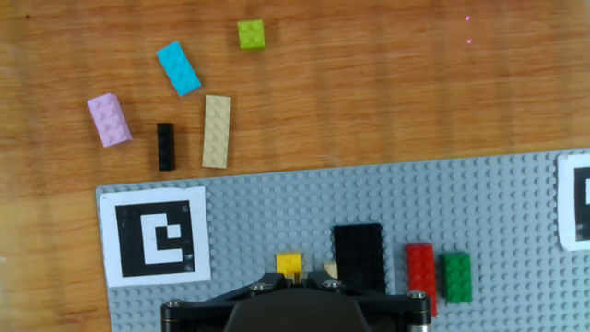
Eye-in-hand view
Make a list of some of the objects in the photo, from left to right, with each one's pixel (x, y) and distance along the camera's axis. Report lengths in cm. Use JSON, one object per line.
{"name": "pink lego brick", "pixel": [107, 114], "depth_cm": 27.6}
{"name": "black and white marker", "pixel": [150, 236], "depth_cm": 29.0}
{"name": "black lego brick", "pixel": [165, 131], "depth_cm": 27.7}
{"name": "blue lego brick", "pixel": [172, 57], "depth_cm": 27.7}
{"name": "yellow lego brick", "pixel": [218, 109], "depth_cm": 28.0}
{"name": "green lego brick", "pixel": [251, 33], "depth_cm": 26.9}
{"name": "yellow lego brick", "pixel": [287, 263], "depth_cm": 28.3}
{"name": "yellow lego brick", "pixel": [331, 267], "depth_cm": 28.3}
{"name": "black lego brick", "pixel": [359, 254], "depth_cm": 28.3}
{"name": "red lego brick", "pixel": [419, 256], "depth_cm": 27.8}
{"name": "green lego brick", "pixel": [456, 267], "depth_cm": 27.7}
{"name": "gray lego baseplate", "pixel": [498, 210], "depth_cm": 28.5}

